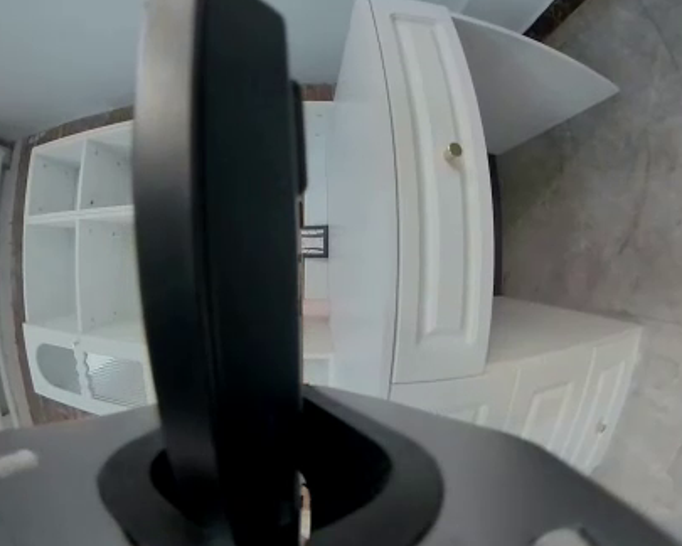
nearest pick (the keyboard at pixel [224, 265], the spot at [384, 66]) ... the keyboard at pixel [224, 265]
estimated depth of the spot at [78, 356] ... 53 centimeters
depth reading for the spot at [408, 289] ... 32 centimeters
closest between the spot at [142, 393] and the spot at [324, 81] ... the spot at [142, 393]
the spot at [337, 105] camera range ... 58 centimeters
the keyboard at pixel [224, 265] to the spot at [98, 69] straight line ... 119 centimeters
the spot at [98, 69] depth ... 50 centimeters
